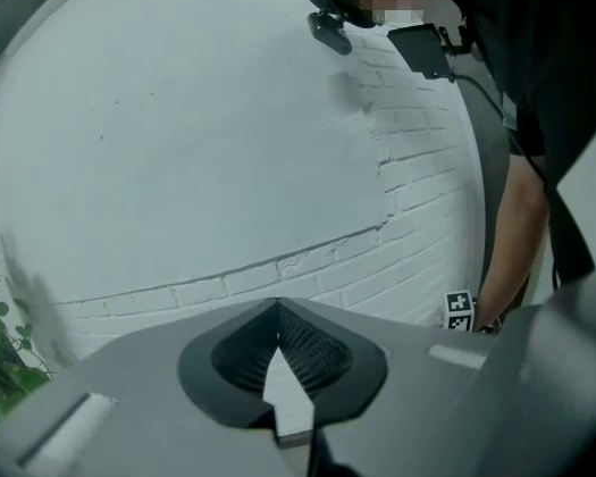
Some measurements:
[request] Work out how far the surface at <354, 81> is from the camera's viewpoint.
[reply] 283 mm
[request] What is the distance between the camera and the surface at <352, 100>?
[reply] 293 mm
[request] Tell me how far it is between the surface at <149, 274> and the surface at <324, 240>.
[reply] 389 mm
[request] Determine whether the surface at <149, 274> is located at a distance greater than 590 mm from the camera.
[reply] no
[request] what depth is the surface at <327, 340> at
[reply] 68 mm
